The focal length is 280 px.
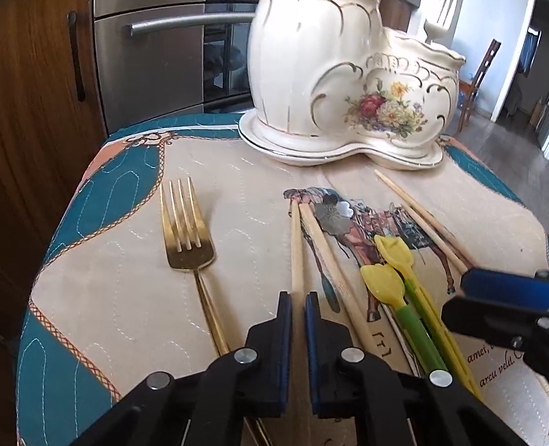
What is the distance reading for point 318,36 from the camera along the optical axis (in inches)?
5.33

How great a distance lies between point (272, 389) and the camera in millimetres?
67

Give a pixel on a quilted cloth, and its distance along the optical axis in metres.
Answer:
(116, 281), 0.132 metres

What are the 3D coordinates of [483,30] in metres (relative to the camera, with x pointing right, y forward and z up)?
(2.360, 1.988, 2.321)

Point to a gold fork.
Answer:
(190, 232)

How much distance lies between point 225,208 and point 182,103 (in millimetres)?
416

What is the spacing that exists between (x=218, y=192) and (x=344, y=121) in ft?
0.33

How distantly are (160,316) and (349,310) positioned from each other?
0.09 meters

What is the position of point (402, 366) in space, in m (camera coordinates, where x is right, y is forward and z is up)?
(0.060, 0.110, -0.068)

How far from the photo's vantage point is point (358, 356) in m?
0.07

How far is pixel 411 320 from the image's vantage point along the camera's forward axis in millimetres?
123

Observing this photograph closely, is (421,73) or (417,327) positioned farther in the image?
(421,73)

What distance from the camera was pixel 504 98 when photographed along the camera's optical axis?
2.28 meters

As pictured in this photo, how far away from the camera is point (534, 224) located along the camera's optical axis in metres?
0.20

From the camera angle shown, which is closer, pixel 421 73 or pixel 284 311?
pixel 284 311

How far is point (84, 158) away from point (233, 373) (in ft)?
1.62

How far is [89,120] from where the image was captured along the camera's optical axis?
375 mm

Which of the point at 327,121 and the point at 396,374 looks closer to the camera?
the point at 396,374

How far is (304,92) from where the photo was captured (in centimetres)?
16.1
